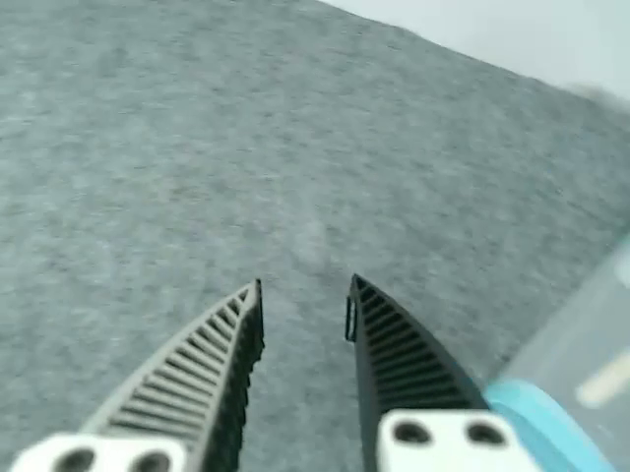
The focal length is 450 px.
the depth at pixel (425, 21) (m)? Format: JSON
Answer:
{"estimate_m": 0.275}
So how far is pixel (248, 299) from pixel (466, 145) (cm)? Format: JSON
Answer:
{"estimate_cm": 18.1}
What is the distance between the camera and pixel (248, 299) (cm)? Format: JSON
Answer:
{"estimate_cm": 12.4}
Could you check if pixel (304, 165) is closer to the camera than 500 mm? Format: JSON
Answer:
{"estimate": true}
